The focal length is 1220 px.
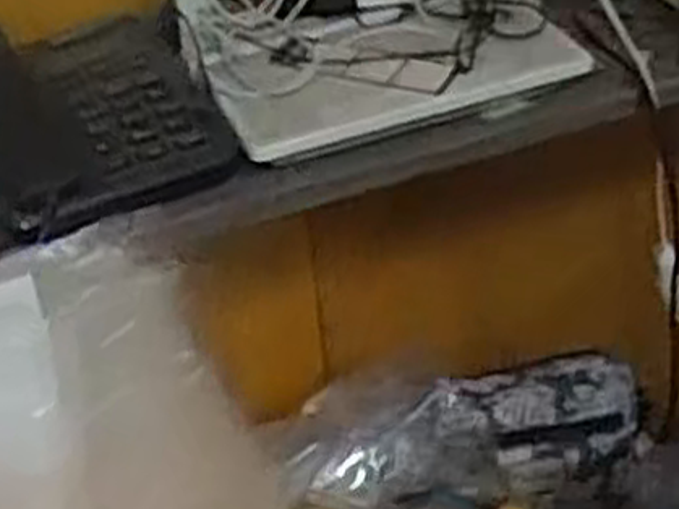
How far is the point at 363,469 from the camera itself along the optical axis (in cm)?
91.3

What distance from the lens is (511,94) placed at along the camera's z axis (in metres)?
0.79

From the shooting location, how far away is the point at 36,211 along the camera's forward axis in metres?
0.71

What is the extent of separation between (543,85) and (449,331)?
369 mm

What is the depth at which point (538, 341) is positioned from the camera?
3.807 feet

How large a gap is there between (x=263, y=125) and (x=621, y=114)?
9.37 inches

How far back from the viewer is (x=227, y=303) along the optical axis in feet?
3.43

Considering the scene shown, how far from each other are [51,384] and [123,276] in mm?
72

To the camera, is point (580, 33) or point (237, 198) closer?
point (237, 198)

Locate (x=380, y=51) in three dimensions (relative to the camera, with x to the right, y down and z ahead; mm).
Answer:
(24, -128, 801)

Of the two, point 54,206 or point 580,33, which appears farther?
point 580,33

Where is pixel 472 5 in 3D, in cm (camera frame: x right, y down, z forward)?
(8.5, -16.2, 83.9)

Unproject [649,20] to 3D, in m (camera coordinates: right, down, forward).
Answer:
(0.205, -0.155, 0.873)

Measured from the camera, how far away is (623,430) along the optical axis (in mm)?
1113

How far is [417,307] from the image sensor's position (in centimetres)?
108.5

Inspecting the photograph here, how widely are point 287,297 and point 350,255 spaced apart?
8.1cm

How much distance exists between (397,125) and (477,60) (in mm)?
78

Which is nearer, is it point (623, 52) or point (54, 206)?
point (54, 206)

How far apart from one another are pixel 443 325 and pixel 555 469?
15.8 cm

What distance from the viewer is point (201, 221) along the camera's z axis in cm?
74.4

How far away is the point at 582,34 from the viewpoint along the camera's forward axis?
0.87 meters
